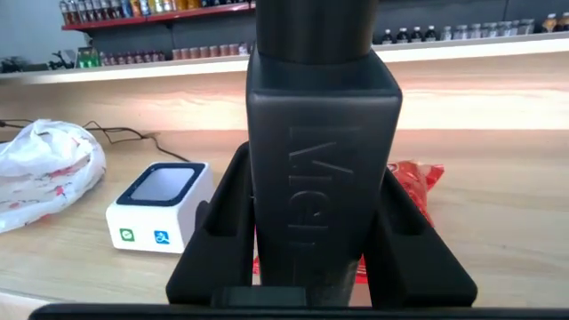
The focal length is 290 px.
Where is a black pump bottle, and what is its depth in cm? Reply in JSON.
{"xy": [324, 92], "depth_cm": 6.3}
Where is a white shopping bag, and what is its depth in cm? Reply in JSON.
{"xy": [52, 159], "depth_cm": 57.6}
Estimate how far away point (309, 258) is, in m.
0.095
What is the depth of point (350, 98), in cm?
6.3
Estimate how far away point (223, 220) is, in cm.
8.7
